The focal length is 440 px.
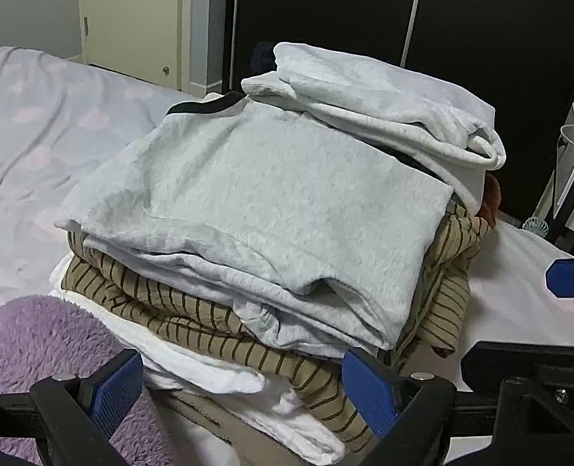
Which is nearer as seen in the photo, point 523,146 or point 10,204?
point 10,204

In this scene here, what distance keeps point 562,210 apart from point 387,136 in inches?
19.94

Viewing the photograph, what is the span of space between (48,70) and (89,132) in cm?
39.5

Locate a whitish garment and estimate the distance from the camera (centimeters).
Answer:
[390,114], 43.5 centimeters

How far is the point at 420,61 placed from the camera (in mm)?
1401

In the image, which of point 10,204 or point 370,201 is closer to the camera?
point 370,201

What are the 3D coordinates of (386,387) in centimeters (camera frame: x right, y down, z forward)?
(2.6, 4.0, 10.7)

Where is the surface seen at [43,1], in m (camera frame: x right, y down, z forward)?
(-1.113, -1.114, 1.616)

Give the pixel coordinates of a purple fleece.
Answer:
(38, 348)

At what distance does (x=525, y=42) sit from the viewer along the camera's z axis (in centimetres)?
117.7

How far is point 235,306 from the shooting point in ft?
0.929

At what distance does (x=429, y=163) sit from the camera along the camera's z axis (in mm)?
458

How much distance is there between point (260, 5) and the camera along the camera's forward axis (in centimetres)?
152.2

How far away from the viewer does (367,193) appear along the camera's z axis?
376 millimetres

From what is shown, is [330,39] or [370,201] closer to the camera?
[370,201]

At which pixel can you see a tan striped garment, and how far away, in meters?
[184,319], 0.305 meters

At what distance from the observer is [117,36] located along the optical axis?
1.769 m

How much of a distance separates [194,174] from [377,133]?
0.668 ft

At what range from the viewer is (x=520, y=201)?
148.6cm

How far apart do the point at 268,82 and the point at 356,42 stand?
1.150 metres

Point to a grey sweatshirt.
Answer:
[272, 213]
